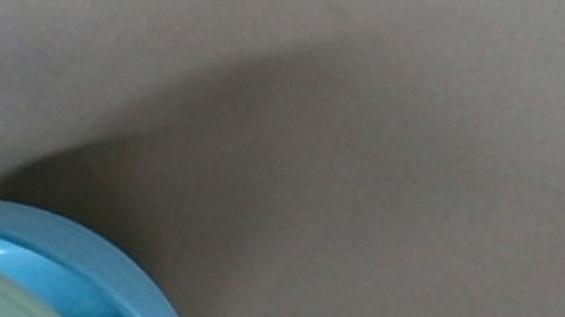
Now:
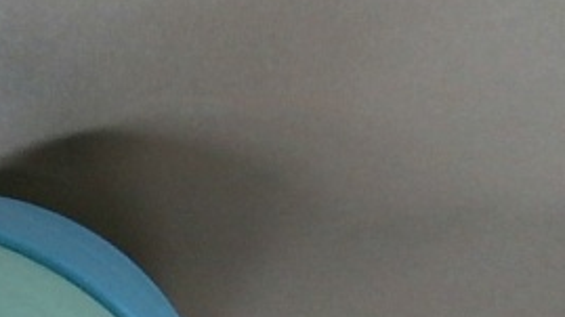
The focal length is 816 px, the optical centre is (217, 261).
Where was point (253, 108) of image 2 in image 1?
[235, 125]
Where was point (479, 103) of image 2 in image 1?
[433, 119]
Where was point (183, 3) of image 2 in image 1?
[172, 34]
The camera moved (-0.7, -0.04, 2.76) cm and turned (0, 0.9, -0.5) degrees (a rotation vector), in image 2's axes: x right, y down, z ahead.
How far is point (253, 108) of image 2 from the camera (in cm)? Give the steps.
Same point in image 1: (235, 125)
Lens distortion: small
Without the rotation = (235, 125) rotated by (0, -0.9, 0.5) degrees = (223, 125)
Shift in x = 223 - 253 = -30 px
Pixels from centre = 223 - 217 = 6 px
Depth = (focal length * move right - pixels from centre * move ahead) / shift = (816 * (-0.7) - 6 * 2.76) / (-30) = (-571.2 - 16.56) / (-30) = -587.76 / (-30) = 19.6 cm
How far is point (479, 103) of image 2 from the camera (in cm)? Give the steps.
Same point in image 1: (433, 119)
Lens distortion: small
Without the rotation = (433, 119) rotated by (0, -0.9, 0.5) degrees = (421, 121)
Shift in x = 421 - 479 = -58 px
Pixels from centre = 421 - 217 = 204 px
Depth = (focal length * move right - pixels from centre * move ahead) / shift = (816 * (-0.7) - 204 * 2.76) / (-58) = (-571.2 - 563.04) / (-58) = -1134.24 / (-58) = 19.6 cm
